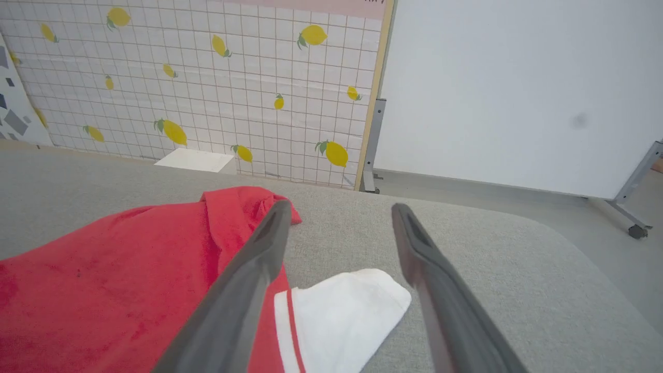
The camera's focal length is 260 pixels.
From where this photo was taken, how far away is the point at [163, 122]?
approximately 35.4 in

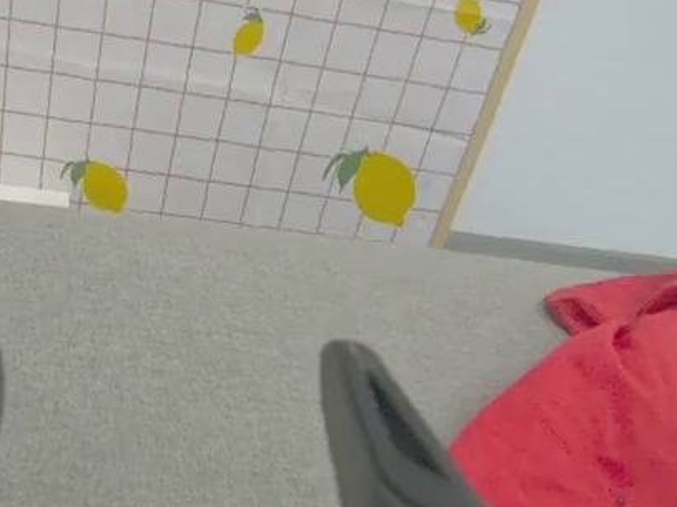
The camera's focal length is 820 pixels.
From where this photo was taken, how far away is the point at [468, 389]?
approximately 13.7 in

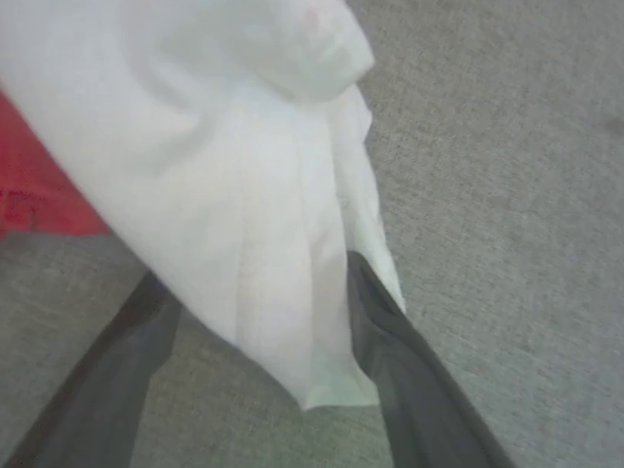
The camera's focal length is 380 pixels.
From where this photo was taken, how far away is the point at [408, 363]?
approximately 3.0 in

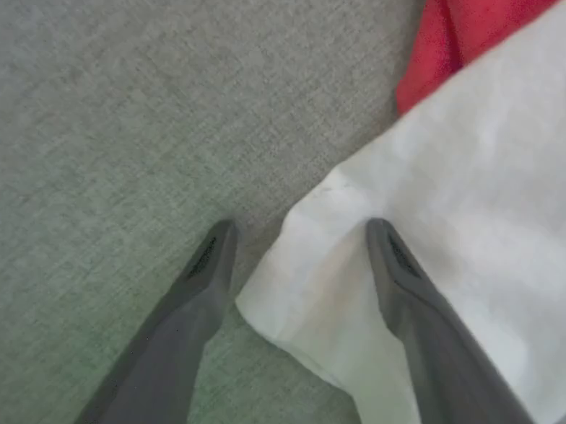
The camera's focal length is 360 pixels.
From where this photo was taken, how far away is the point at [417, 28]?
approximately 3.9 in

